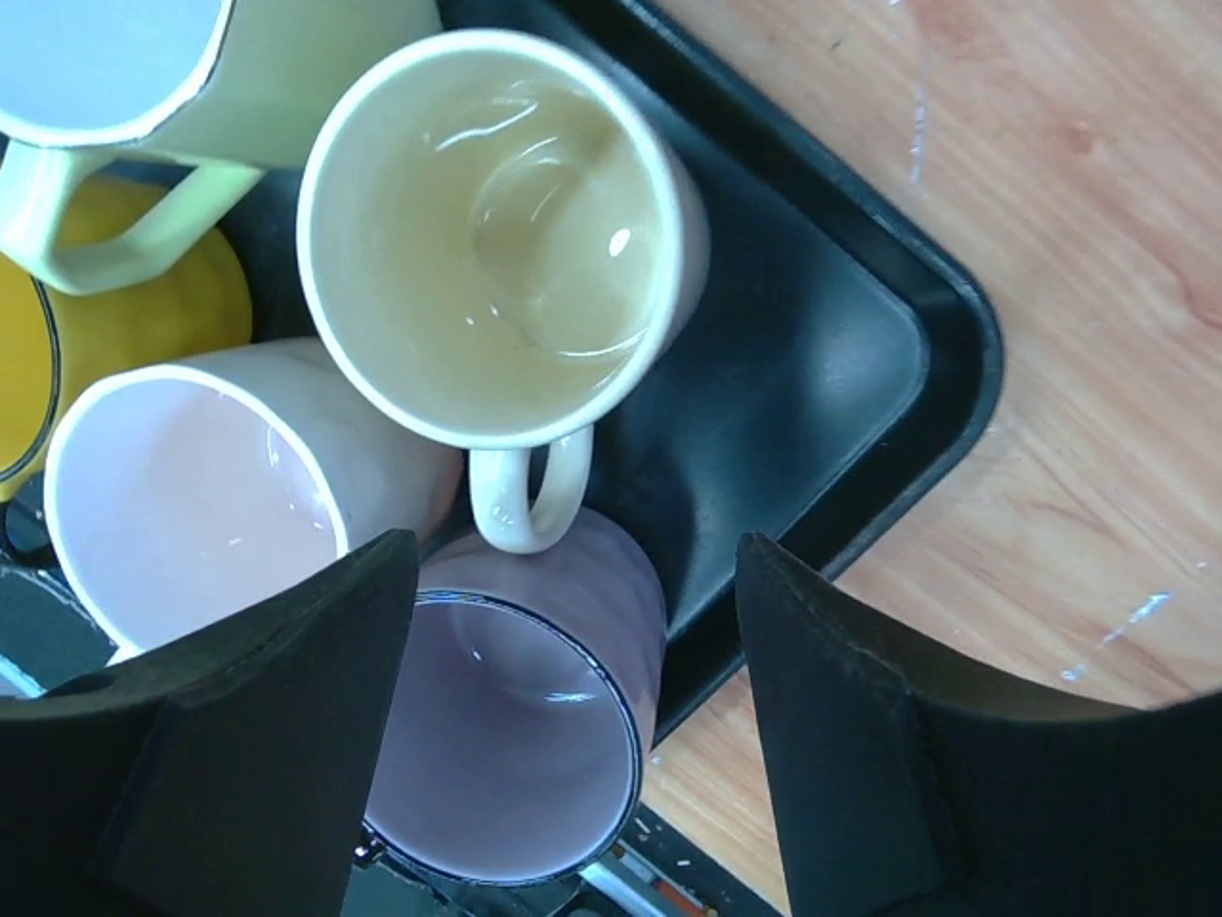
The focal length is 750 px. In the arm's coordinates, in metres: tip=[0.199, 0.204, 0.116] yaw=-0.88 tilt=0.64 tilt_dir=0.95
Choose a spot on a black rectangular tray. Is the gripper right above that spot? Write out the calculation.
Black rectangular tray: at (829, 381)
Spot straight below the gripper: (644, 435)
Offset right in the picture ≈ 0.058 m
Offset up in the picture ≈ 0.020 m
Picture right, in the arm's axes = (cos(yaw), sin(yaw)) = (cos(-0.88), sin(-0.88)) = (0.637, -0.771)
Picture up, in the arm's axes = (-sin(yaw), cos(yaw)) = (0.771, 0.637)
Move = offset right * picture right + offset up * picture up = 0.058 * (0.637, -0.771) + 0.020 * (0.771, 0.637) = (0.052, -0.032) m
New position = tip + move = (0.199, 0.204) + (0.052, -0.032) = (0.251, 0.172) m
Distance to move = sqrt(0.052^2 + (-0.032)^2) = 0.061 m
Lined up (within 0.02 m)? 0.061 >= 0.02, so no
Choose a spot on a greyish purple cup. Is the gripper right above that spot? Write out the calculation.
Greyish purple cup: at (520, 725)
Spot straight below the gripper: (644, 435)
Offset right in the picture ≈ -0.039 m
Offset up in the picture ≈ -0.100 m
Picture right, in the arm's axes = (cos(yaw), sin(yaw)) = (cos(-0.88), sin(-0.88)) = (0.637, -0.771)
Picture up, in the arm's axes = (-sin(yaw), cos(yaw)) = (0.771, 0.637)
Move = offset right * picture right + offset up * picture up = -0.039 * (0.637, -0.771) + (-0.100) * (0.771, 0.637) = (-0.102, -0.034) m
New position = tip + move = (0.199, 0.204) + (-0.102, -0.034) = (0.097, 0.170) m
Distance to move = sqrt((-0.102)^2 + (-0.034)^2) = 0.108 m
Lined up (within 0.02 m)? 0.108 >= 0.02, so no
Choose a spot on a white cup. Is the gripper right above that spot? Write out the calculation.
White cup: at (503, 230)
Spot straight below the gripper: (644, 435)
Offset right in the picture ≈ -0.044 m
Offset up in the picture ≈ 0.066 m
Picture right, in the arm's axes = (cos(yaw), sin(yaw)) = (cos(-0.88), sin(-0.88)) = (0.637, -0.771)
Picture up, in the arm's axes = (-sin(yaw), cos(yaw)) = (0.771, 0.637)
Move = offset right * picture right + offset up * picture up = -0.044 * (0.637, -0.771) + 0.066 * (0.771, 0.637) = (0.023, 0.076) m
New position = tip + move = (0.199, 0.204) + (0.023, 0.076) = (0.222, 0.280) m
Distance to move = sqrt(0.023^2 + 0.076^2) = 0.079 m
Lined up (within 0.02 m)? 0.079 >= 0.02, so no
